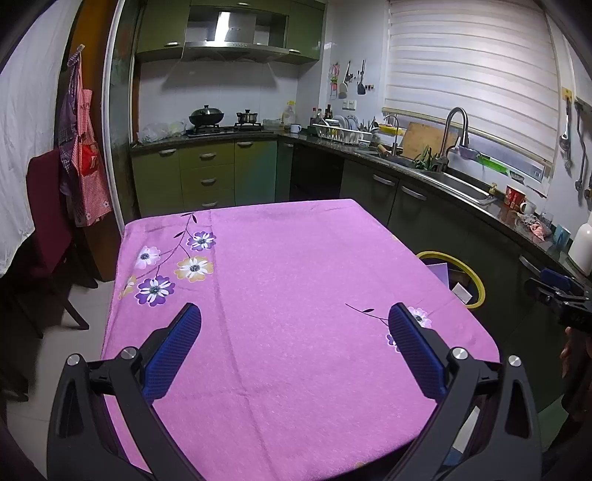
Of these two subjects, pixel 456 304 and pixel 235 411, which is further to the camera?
pixel 456 304

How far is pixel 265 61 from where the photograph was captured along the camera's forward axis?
1.793 meters

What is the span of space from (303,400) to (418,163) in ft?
4.626

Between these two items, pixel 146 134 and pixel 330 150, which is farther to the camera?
pixel 146 134

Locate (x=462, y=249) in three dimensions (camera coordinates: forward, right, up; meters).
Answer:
(0.731, 0.677, -0.030)

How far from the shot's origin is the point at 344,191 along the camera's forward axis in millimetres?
1312

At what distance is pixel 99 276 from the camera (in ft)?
3.836

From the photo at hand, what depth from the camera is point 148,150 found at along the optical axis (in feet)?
4.582

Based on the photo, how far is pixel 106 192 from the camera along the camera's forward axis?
0.934 meters

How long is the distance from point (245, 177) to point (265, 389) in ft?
6.258

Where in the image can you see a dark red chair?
(48,226)

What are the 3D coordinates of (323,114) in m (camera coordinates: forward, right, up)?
(1.984, 0.296, 1.258)

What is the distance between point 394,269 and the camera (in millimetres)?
420

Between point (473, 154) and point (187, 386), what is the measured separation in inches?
62.87

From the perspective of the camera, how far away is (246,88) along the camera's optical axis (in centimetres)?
195.9

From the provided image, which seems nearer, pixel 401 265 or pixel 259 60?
pixel 401 265

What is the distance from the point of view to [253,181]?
1.985 meters

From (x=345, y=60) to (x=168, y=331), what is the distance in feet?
7.786
